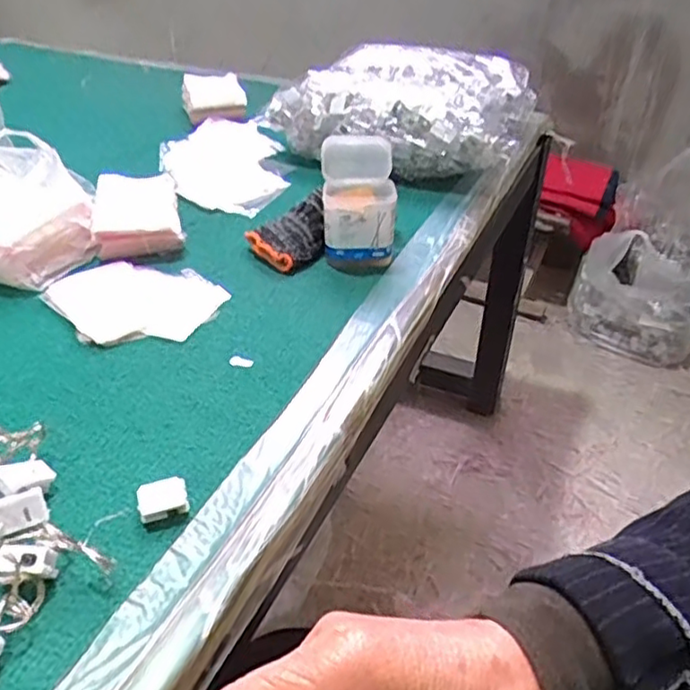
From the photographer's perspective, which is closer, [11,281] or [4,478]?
[4,478]

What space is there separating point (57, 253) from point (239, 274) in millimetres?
163

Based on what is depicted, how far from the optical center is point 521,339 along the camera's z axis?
1522 millimetres

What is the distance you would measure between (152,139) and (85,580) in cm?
70.3

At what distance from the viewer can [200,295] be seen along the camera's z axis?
57.2cm

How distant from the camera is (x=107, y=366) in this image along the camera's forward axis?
0.496 m

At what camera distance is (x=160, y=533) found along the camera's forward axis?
37.7 cm

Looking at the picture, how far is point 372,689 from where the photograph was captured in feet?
0.686

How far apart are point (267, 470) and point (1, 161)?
411 millimetres

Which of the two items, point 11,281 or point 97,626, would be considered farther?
point 11,281

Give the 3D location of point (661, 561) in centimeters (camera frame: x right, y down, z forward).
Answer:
(12.6, 8.6, 26.3)

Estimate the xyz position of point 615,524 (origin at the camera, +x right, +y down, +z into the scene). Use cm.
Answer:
(45.8, 30.5, 112.2)

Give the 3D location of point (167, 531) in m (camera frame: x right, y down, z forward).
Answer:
(-0.101, 0.106, 0.377)

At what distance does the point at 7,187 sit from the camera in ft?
1.980

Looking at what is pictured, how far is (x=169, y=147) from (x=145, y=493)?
568 millimetres

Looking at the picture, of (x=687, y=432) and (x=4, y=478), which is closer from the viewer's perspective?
(x=4, y=478)

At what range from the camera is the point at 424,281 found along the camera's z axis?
2.013 feet

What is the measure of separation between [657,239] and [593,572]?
148.4cm

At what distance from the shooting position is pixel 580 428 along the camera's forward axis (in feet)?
4.311

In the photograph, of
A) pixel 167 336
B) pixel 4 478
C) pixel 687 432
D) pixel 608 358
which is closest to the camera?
pixel 4 478

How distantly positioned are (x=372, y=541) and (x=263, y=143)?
2.087ft

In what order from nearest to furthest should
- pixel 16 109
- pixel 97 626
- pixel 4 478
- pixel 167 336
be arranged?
pixel 97 626 < pixel 4 478 < pixel 167 336 < pixel 16 109

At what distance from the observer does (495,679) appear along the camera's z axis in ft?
0.714
